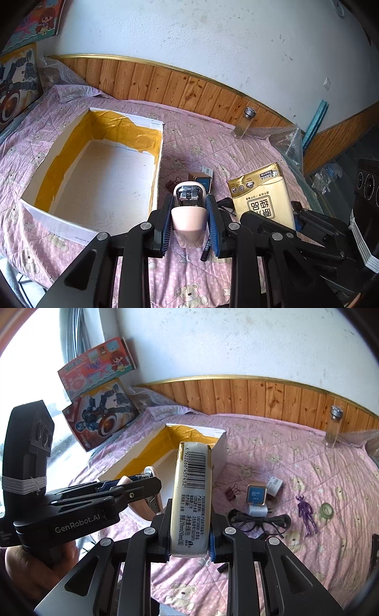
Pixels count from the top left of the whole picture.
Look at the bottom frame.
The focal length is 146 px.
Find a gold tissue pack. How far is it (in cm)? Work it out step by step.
Pixel: (192, 497)
Opposite edges: (172, 498), (211, 501)
Span in the image = √((211 - 172)² + (501 - 498)²) = 39 px
Physical span ≈ 2.4 cm
Depth = focal length × physical span / span in the image = 146 × 2.4 / 39 = 9.0 cm
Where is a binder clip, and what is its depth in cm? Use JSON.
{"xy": [231, 491], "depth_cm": 36.4}
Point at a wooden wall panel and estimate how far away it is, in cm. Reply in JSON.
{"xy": [260, 397], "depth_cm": 59.9}
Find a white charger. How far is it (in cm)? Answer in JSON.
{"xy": [257, 510], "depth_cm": 29.6}
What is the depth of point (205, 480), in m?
0.09
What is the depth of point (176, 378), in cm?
77.2
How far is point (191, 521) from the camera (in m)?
0.08
